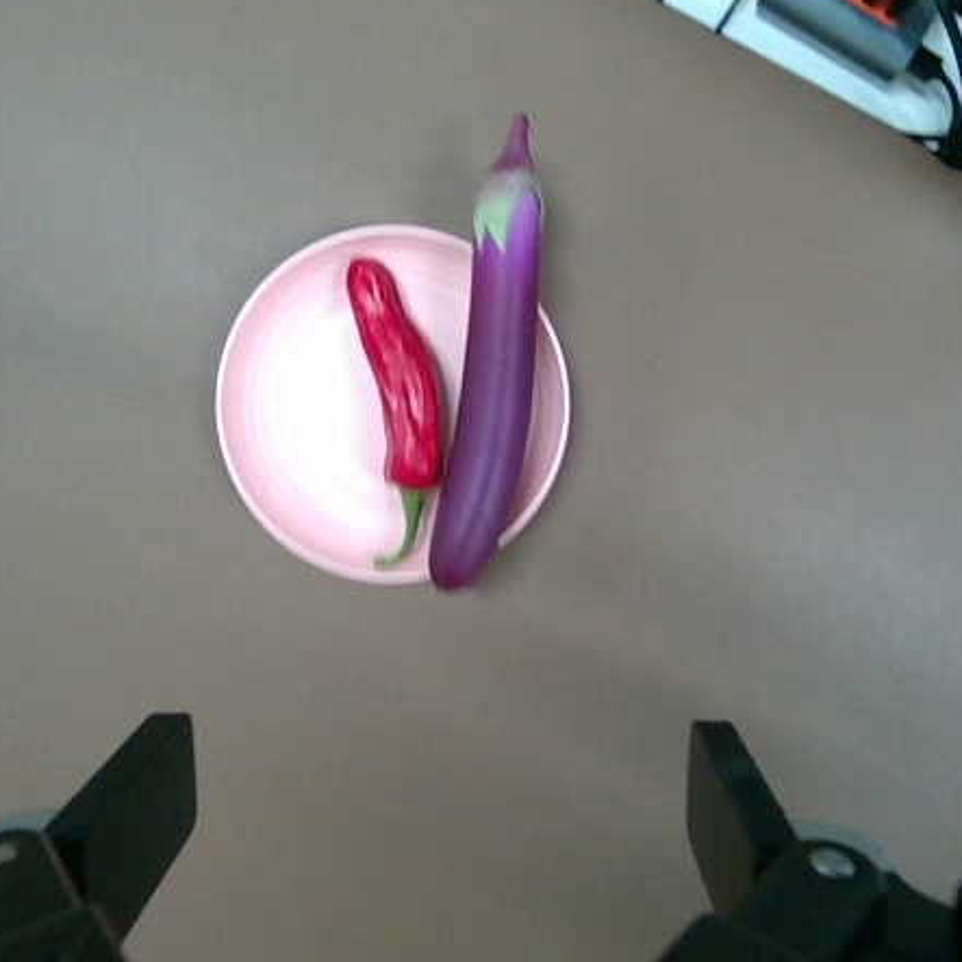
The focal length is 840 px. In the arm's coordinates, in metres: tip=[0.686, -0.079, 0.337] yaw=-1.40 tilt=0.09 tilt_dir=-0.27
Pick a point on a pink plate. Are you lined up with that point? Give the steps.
Pink plate: at (302, 441)
Where the gripper would land: (456, 563)
Gap right in the picture ≈ -0.088 m
Gap up in the picture ≈ 0.066 m
Picture right, in the arm's axes = (cos(yaw), sin(yaw)) = (cos(-1.40), sin(-1.40)) = (0.170, -0.985)
Picture up, in the arm's axes = (-sin(yaw), cos(yaw)) = (0.985, 0.170)
Move = gap right × picture right + gap up × picture up = -0.088 × (0.170, -0.985) + 0.066 × (0.985, 0.170) = (0.050, 0.098) m
New position = tip + move = (0.686, -0.079) + (0.050, 0.098) = (0.736, 0.019) m
Length of the move = √(0.050² + 0.098²) = 0.110 m
Lined up (within 0.02 m)? 0.110 ≥ 0.02, so no
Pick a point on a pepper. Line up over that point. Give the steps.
Pepper: at (398, 352)
Where the gripper would land: (456, 563)
Gap right in the picture ≈ -0.030 m
Gap up in the picture ≈ 0.114 m
Picture right, in the arm's axes = (cos(yaw), sin(yaw)) = (cos(-1.40), sin(-1.40)) = (0.170, -0.985)
Picture up, in the arm's axes = (-sin(yaw), cos(yaw)) = (0.985, 0.170)
Move = gap right × picture right + gap up × picture up = -0.030 × (0.170, -0.985) + 0.114 × (0.985, 0.170) = (0.107, 0.049) m
New position = tip + move = (0.686, -0.079) + (0.107, 0.049) = (0.793, -0.030) m
Length of the move = √(0.107² + 0.049²) = 0.118 m
Already lined up (within 0.02 m)? 0.118 ≥ 0.02, so no
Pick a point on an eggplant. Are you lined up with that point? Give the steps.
Eggplant: at (476, 489)
Where the gripper would land: (456, 563)
Gap right in the picture ≈ 0.011 m
Gap up in the picture ≈ 0.040 m
Picture right, in the arm's axes = (cos(yaw), sin(yaw)) = (cos(-1.40), sin(-1.40)) = (0.170, -0.985)
Picture up, in the arm's axes = (-sin(yaw), cos(yaw)) = (0.985, 0.170)
Move = gap right × picture right + gap up × picture up = 0.011 × (0.170, -0.985) + 0.040 × (0.985, 0.170) = (0.041, -0.004) m
New position = tip + move = (0.686, -0.079) + (0.041, -0.004) = (0.727, -0.083) m
Length of the move = √(0.041² + (-0.004)²) = 0.041 m
Lined up (within 0.02 m)? 0.041 ≥ 0.02, so no
